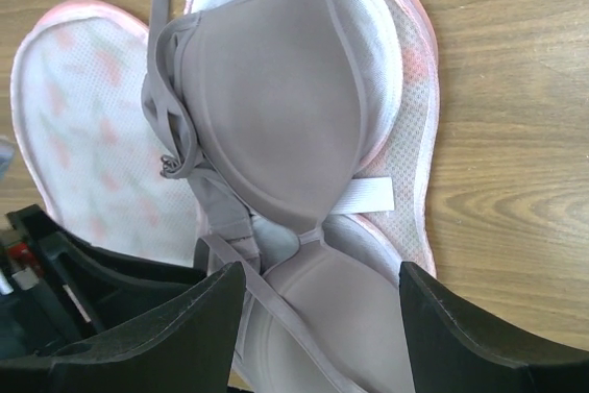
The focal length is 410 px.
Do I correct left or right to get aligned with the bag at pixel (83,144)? left
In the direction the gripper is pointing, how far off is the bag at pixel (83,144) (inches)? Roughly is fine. about 8 in
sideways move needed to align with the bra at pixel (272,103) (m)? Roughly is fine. left by 0.03 m
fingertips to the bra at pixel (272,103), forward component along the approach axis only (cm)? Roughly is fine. about 13 cm
